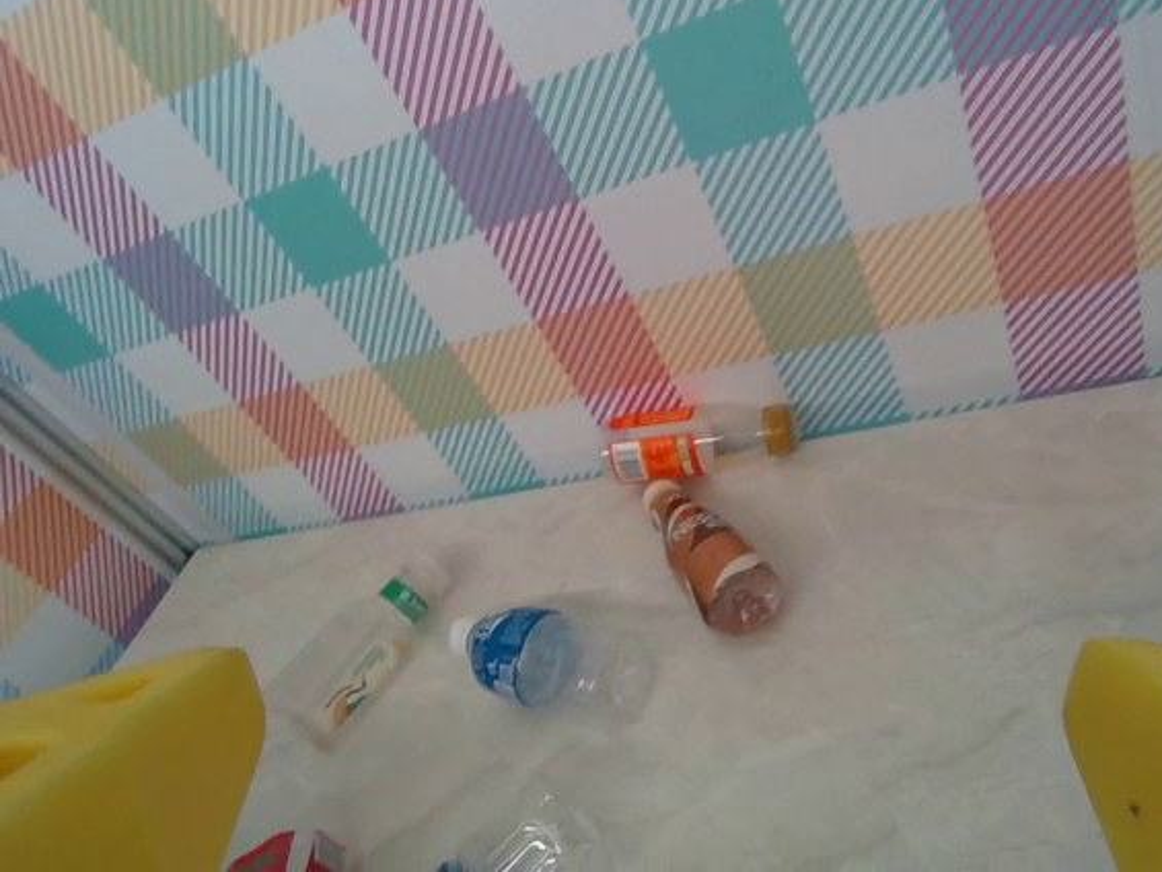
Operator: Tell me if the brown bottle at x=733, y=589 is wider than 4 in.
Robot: No
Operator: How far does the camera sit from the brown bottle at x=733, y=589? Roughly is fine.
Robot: About 21 in
